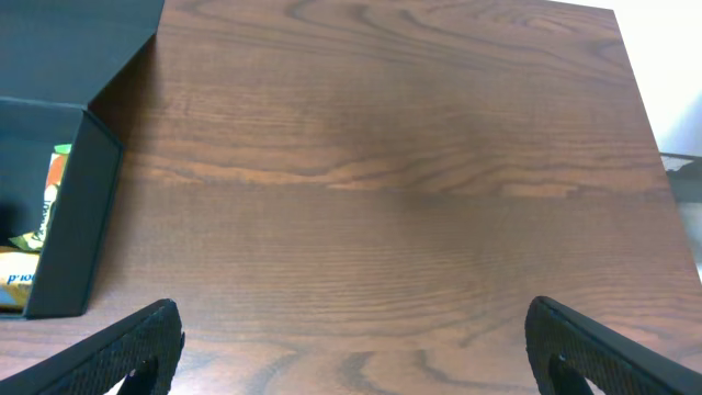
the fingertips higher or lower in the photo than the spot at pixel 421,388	higher
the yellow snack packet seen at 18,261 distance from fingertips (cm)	37.8
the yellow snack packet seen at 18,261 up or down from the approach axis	down
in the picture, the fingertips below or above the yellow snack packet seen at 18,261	below
